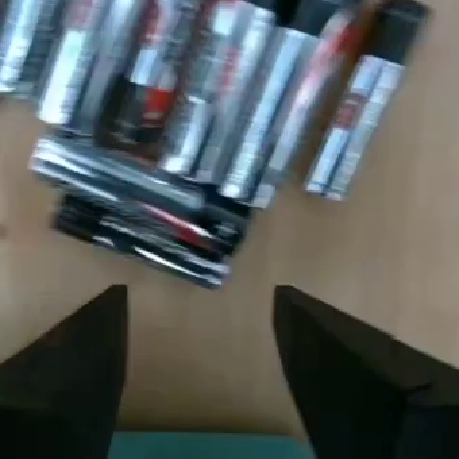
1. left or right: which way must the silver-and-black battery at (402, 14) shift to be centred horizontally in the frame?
left
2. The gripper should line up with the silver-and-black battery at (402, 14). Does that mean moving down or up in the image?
up
